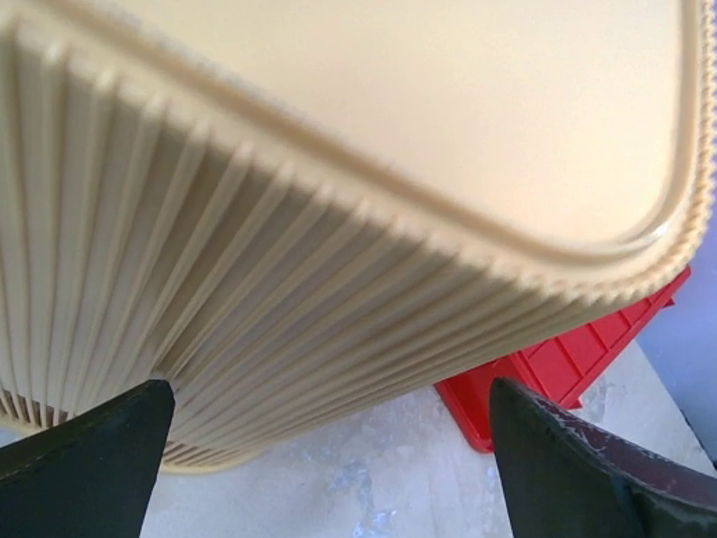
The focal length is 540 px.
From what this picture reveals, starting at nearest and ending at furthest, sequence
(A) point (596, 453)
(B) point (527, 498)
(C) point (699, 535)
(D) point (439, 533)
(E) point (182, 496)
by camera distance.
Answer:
1. (C) point (699, 535)
2. (A) point (596, 453)
3. (B) point (527, 498)
4. (E) point (182, 496)
5. (D) point (439, 533)

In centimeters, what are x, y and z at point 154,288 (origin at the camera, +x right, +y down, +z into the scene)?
(-4.0, 0.4, 10.6)

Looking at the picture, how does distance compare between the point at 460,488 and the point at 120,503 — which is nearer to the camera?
the point at 120,503

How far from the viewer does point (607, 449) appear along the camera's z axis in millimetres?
91

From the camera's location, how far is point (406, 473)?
38.7cm

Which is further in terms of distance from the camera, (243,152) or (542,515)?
(542,515)

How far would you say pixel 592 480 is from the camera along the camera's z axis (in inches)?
3.22

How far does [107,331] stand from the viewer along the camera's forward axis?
5.09 inches

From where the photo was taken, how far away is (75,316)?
12.7cm

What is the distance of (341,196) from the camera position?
2.89 inches

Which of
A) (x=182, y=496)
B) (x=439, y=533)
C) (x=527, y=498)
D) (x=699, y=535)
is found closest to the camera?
(x=699, y=535)

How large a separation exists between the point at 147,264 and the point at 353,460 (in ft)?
1.007

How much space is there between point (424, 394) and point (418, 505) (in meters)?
0.082

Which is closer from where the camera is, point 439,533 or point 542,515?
point 542,515

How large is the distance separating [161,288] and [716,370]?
61.2 centimetres

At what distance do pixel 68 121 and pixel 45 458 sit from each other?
0.055m

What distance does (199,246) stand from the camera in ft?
0.291

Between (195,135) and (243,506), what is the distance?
1.020 ft

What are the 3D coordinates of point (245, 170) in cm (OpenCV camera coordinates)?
(-1.5, -1.3, 7.1)

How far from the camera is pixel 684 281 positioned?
0.508m

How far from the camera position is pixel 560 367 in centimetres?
39.2

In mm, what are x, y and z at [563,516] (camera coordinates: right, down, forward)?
(36, 44, 93)

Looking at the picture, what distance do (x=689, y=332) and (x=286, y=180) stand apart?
600 millimetres
